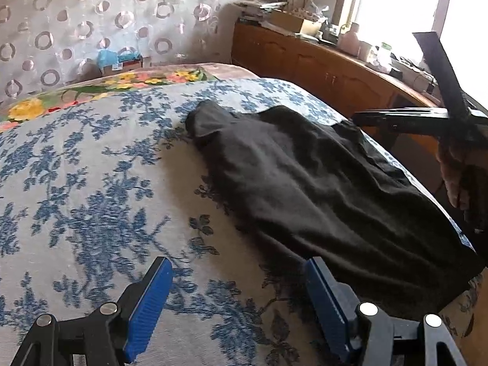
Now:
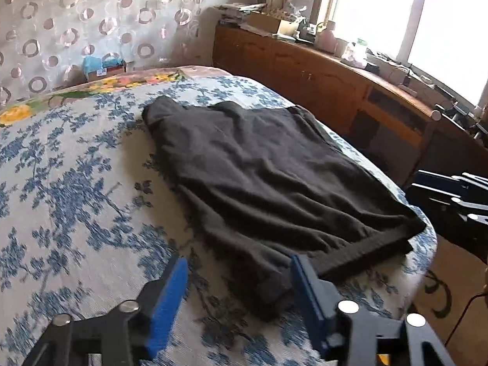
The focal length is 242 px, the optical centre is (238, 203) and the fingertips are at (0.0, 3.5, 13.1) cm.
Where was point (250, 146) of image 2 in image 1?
[318, 172]
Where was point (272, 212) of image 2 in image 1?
[356, 259]
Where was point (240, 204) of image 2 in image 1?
[323, 251]
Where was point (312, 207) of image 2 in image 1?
[395, 252]
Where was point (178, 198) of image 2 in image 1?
[248, 240]
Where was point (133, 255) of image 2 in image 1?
[202, 321]
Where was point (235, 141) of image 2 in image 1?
[300, 165]
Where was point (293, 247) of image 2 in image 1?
[378, 297]
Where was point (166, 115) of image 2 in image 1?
[218, 126]
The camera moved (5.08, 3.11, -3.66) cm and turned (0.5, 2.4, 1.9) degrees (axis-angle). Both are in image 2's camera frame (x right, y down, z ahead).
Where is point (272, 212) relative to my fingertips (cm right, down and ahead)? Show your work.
Same point in image 1: (356, 259)
Lens distortion: too large to triangulate
Estimated depth ≈ 19.2 cm
Right of the camera = (x − centre x) × depth / focal length = (272 − 238) × 19.2 / 242 = 2.7 cm
Down from the camera = (y − centre y) × depth / focal length = (212 − 203) × 19.2 / 242 = 0.7 cm
Offset = (right, down, depth) − fingertips = (2.7, 0.7, 19.2) − (0.0, 3.5, 13.1) = (2.7, -2.8, 6.1) cm
Is that point where the fingertips would close? no
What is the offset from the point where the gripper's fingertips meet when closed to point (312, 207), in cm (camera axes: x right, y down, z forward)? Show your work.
Same point in image 1: (395, 252)
Lens distortion: too large to triangulate
Estimated depth ≈ 19.6 cm
Right of the camera ≈ 6.2 cm
Down from the camera ≈ 0.3 cm
Offset = (right, down, depth) − fingertips = (6.2, 0.3, 19.6) − (0.0, 3.5, 13.1) = (6.2, -3.2, 6.5) cm
Is that point where the fingertips would close? no
